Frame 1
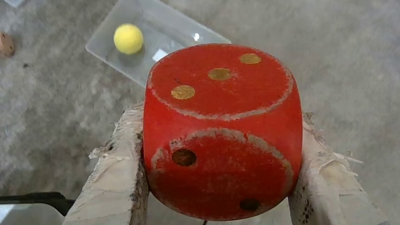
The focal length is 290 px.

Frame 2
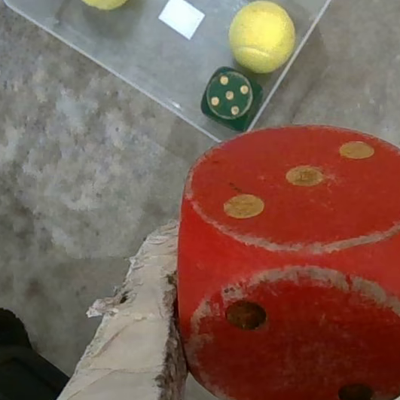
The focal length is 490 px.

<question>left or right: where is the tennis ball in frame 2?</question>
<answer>Right.</answer>
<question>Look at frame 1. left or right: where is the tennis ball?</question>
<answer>Left.</answer>
